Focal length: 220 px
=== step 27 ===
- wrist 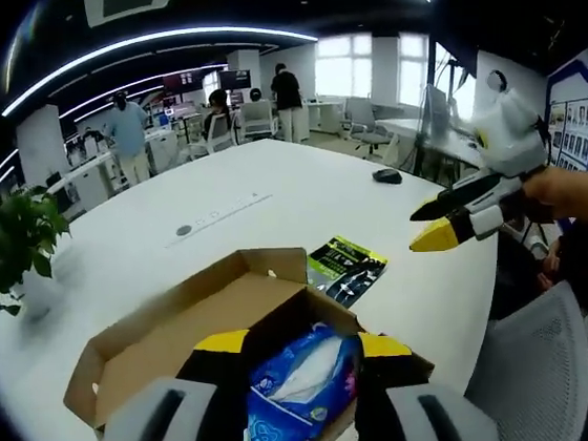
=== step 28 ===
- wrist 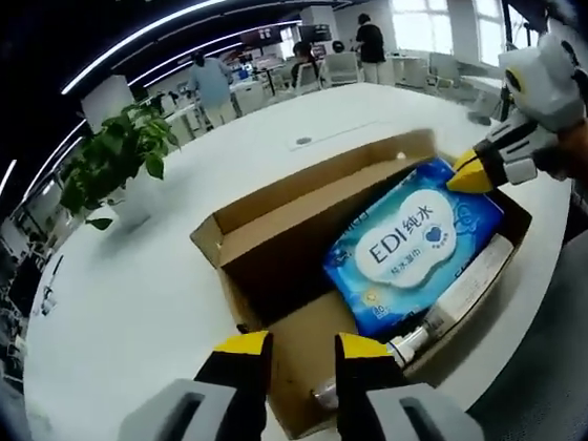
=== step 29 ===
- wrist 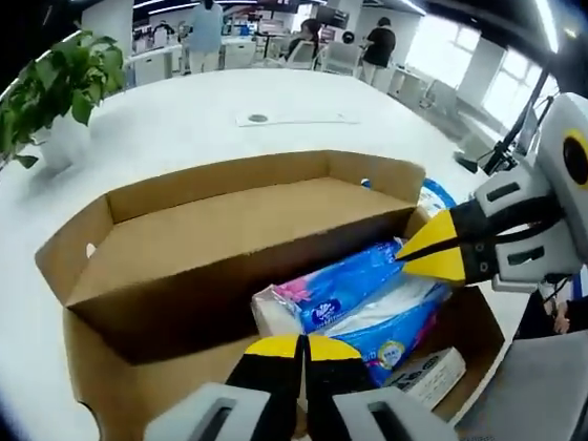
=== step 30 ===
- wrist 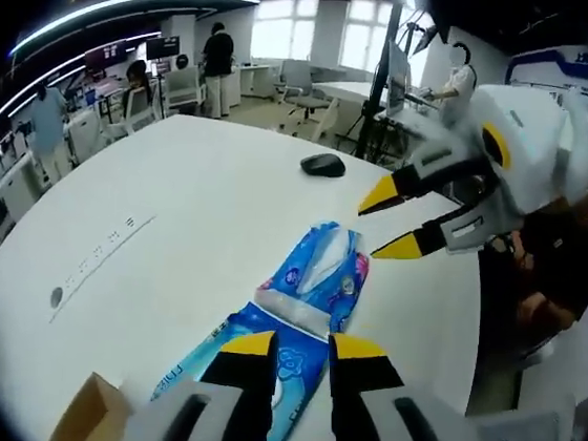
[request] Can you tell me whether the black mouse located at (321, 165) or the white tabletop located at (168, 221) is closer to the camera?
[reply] the white tabletop
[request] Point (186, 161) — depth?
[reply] 49.3 centimeters
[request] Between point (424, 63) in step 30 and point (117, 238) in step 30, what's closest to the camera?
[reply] point (117, 238) in step 30
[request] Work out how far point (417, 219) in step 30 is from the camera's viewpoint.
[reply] 39.2 centimeters
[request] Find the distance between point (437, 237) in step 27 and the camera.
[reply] 16.4 centimeters
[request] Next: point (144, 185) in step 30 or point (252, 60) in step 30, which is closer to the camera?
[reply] point (144, 185) in step 30
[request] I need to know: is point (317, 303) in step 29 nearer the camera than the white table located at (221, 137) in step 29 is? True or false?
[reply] true
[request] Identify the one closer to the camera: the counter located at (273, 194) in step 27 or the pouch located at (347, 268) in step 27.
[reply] the pouch
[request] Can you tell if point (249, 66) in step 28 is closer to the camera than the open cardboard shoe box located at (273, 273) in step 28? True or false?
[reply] false
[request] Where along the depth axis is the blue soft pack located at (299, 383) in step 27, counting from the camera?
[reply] 16.4 centimeters
